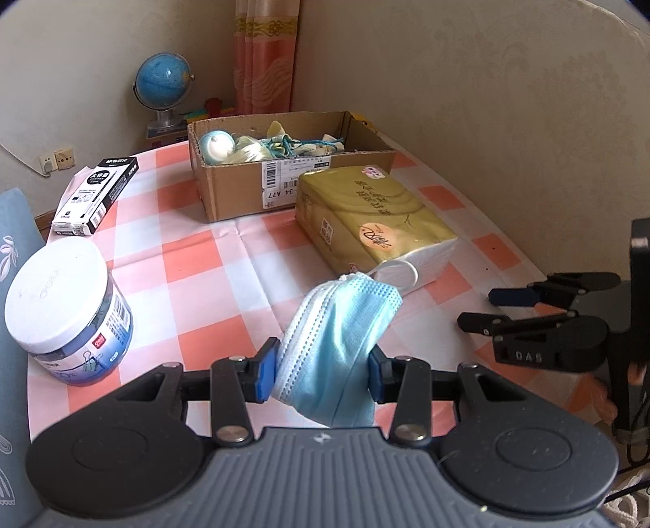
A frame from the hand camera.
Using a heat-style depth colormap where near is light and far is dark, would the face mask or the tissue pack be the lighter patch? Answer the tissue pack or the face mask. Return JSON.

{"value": "the face mask"}

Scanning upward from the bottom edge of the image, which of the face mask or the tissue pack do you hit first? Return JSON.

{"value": "the face mask"}

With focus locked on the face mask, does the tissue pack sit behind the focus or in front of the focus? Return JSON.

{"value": "behind the focus"}

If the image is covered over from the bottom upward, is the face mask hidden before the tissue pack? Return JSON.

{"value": "yes"}

